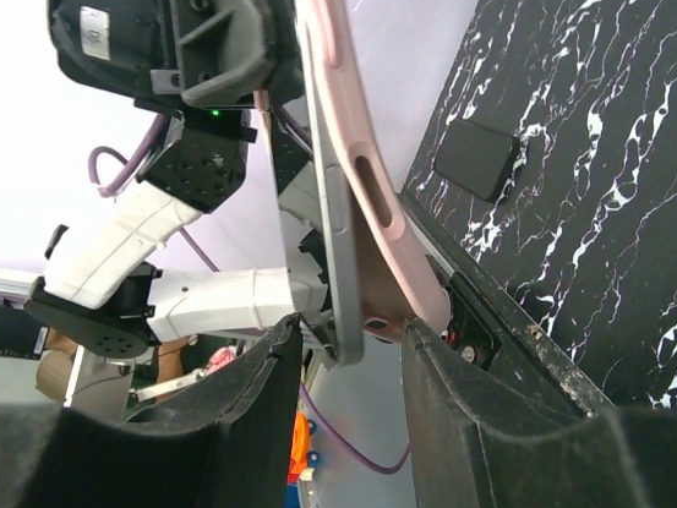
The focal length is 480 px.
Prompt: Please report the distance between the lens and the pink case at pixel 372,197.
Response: The pink case at pixel 372,197 lies at roughly 0.129 meters from the camera.

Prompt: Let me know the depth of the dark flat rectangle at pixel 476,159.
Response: The z-distance from the camera to the dark flat rectangle at pixel 476,159 is 0.563 meters.

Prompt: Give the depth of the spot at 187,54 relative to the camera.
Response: The camera is separated from the spot at 187,54 by 0.200 meters.

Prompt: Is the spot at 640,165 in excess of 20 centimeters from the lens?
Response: yep

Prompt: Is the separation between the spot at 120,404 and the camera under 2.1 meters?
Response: yep

